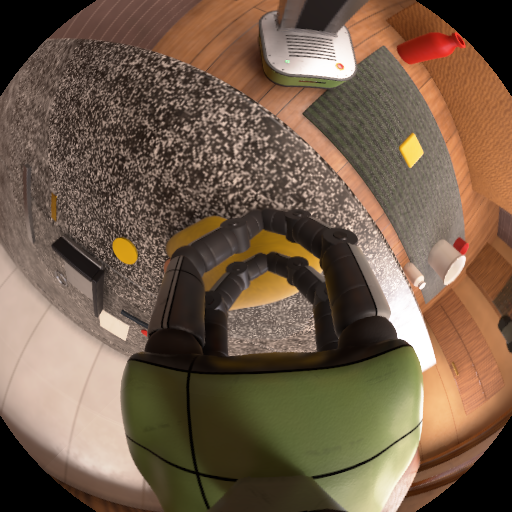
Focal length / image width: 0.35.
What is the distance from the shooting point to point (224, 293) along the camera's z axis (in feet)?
0.361

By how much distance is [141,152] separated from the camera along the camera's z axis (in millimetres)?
158

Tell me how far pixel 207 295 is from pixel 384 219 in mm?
1522

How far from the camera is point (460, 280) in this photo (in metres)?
1.645

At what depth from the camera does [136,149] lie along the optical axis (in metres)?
0.155

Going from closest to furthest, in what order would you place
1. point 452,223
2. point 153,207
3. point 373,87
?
point 153,207 < point 373,87 < point 452,223

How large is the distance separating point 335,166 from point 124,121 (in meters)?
1.146

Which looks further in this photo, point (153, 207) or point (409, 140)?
point (409, 140)

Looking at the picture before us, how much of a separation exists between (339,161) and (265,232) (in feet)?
3.575

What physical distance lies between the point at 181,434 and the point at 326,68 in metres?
1.052

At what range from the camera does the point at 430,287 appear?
1.633 metres

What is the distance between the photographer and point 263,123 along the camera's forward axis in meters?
0.148

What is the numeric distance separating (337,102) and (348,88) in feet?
0.458

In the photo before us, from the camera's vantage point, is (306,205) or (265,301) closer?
(306,205)

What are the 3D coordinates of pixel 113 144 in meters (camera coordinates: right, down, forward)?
(-0.177, -0.139, 0.146)

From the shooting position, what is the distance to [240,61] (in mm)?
601

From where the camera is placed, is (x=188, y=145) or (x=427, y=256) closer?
(x=188, y=145)

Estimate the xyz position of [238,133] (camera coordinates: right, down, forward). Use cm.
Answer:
(-1.8, -12.4, 15.5)

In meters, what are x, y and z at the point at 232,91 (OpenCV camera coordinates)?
(-0.023, -0.164, 0.127)

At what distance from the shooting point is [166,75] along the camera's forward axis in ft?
0.351

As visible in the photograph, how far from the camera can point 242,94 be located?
0.131 meters

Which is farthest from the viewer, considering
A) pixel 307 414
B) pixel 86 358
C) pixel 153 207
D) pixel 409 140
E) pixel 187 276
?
pixel 409 140

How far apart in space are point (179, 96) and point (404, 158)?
1.439m
